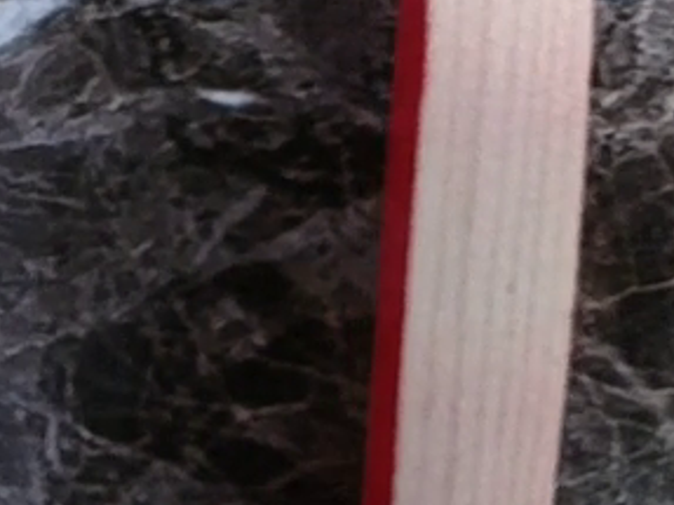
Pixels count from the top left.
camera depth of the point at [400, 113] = 8 cm
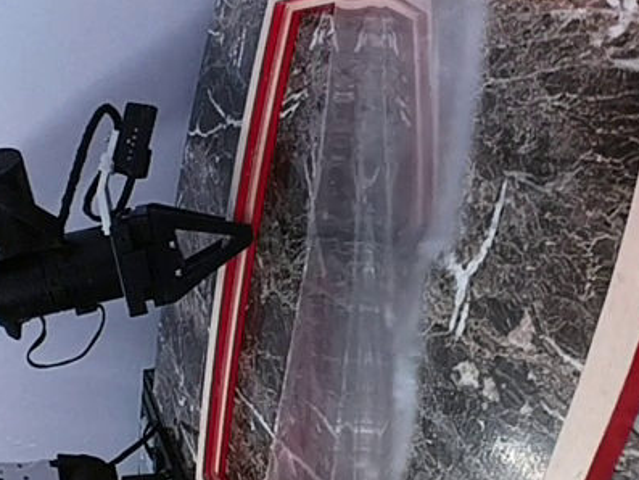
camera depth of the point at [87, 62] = 59 cm
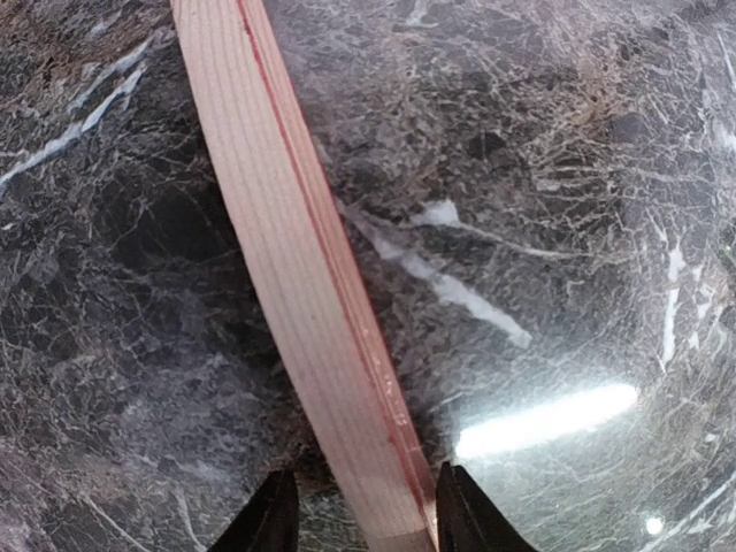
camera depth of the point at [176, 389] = 10 cm
